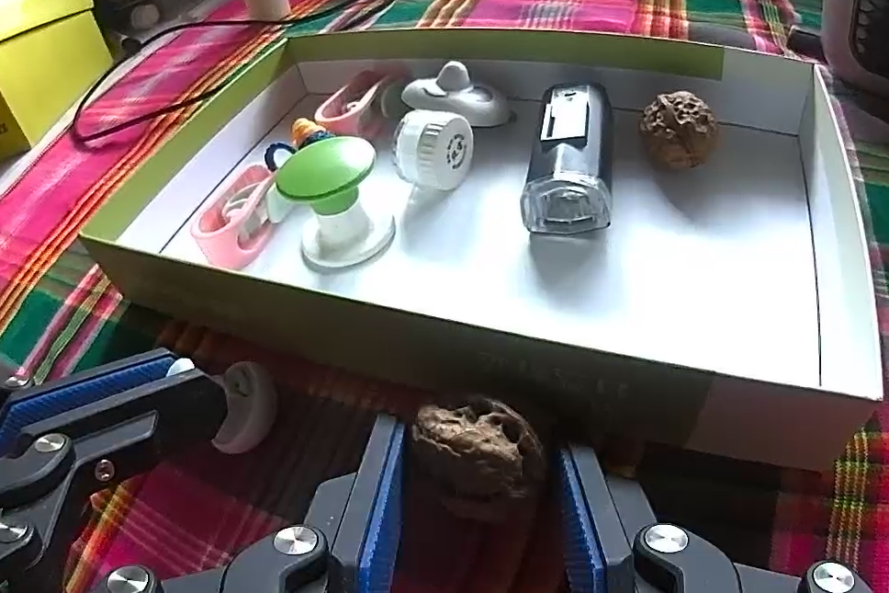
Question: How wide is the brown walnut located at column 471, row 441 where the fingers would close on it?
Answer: approximately 1 inch

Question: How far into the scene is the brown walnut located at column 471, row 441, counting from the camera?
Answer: approximately 4 inches

